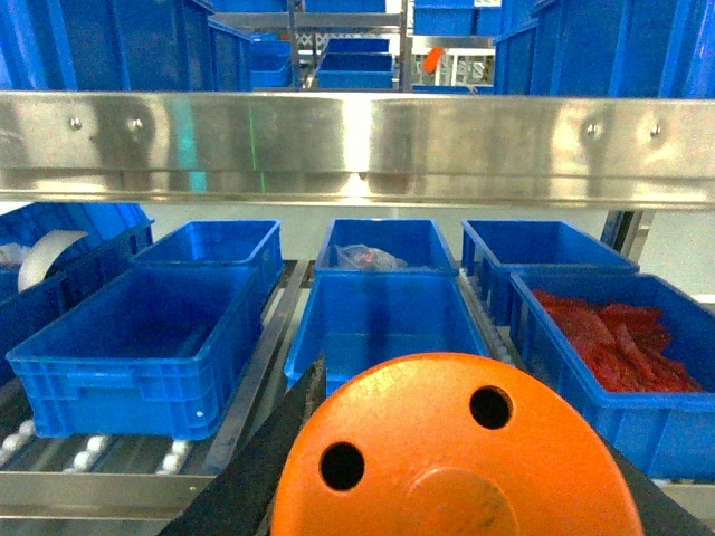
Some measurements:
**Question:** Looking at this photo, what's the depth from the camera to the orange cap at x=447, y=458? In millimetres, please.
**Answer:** About 69 millimetres.

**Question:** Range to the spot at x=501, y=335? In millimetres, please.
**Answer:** 1090 millimetres or so.

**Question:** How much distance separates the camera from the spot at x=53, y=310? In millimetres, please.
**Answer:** I'd say 1023 millimetres.

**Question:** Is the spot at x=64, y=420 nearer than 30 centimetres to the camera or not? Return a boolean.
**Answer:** false

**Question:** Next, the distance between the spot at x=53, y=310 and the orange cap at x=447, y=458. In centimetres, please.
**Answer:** Approximately 120.1 centimetres.

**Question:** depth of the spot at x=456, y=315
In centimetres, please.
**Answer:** Looks like 95.1 centimetres.

